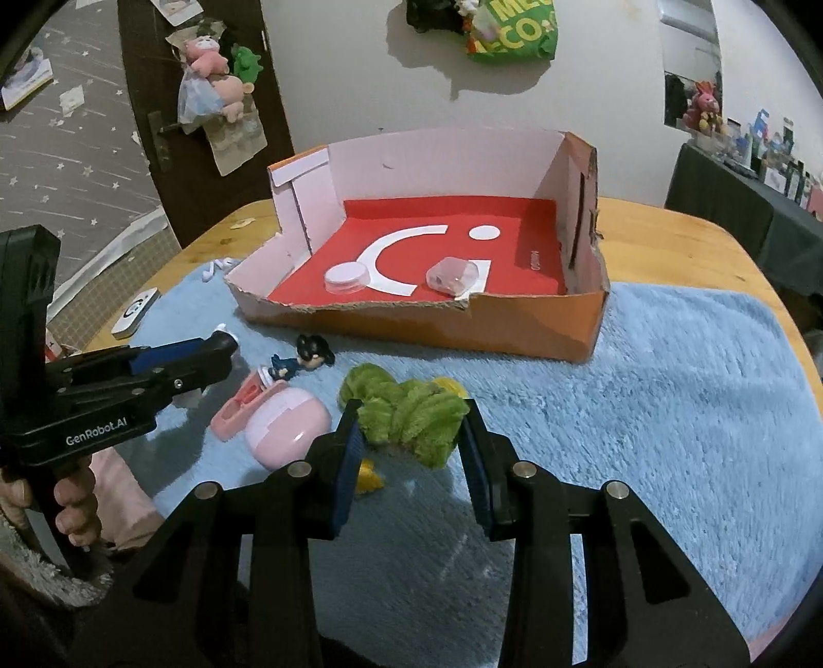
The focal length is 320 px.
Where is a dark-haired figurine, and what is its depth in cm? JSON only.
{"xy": [315, 353], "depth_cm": 20.6}
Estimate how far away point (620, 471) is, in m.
0.123
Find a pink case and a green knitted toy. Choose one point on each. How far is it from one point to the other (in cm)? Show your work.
Pink case: pixel (230, 421), depth: about 17.7 cm
Green knitted toy: pixel (415, 416), depth: about 10.2 cm
Difference in the image plane: about 12.2 cm
Depth difference = 17.7 - 10.2 = 7.5 cm
Distance = sqrt(difference in the image plane^2 + depth difference^2) = sqrt(12.2^2 + 7.5^2) = 14.3 cm
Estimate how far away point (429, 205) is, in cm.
35.0
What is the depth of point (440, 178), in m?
0.329
